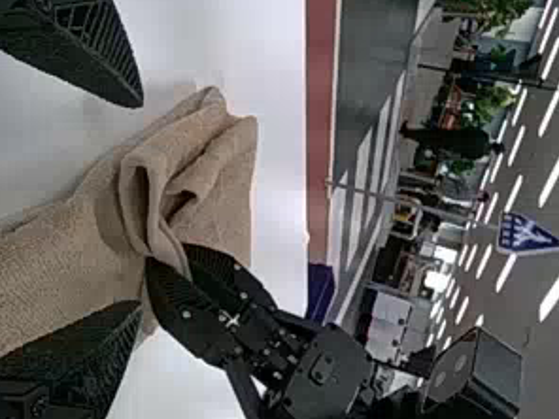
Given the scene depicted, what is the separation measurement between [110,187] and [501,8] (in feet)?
28.83

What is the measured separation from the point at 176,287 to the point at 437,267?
29.616 feet

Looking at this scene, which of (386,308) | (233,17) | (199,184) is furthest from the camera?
(386,308)

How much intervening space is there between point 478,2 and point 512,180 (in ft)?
11.29

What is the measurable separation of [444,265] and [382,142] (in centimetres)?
428.3

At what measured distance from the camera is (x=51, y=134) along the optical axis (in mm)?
235

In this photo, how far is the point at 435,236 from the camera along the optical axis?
28.229ft

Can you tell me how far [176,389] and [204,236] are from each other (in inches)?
7.94

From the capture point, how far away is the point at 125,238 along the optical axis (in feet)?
0.94

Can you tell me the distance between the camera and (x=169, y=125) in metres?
0.30

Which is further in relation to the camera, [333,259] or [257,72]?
[333,259]

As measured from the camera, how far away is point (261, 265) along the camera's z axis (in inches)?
23.26

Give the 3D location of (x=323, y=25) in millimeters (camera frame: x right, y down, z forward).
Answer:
(302, -1252, 2740)

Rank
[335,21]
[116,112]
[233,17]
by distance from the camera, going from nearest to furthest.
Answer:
[116,112] → [233,17] → [335,21]

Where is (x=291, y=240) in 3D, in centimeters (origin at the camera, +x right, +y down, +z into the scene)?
(2.1, 5.2, 68.9)

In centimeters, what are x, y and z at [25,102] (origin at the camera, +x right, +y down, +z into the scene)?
(-13.1, -5.5, 21.6)

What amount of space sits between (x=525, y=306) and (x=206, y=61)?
645.7 centimetres

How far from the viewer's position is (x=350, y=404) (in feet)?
0.90

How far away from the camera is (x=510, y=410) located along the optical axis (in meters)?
0.19

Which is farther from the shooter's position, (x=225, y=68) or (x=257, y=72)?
(x=257, y=72)

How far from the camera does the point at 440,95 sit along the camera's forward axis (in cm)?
833.0

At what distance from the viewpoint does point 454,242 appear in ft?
27.98

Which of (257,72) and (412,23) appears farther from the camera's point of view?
(412,23)
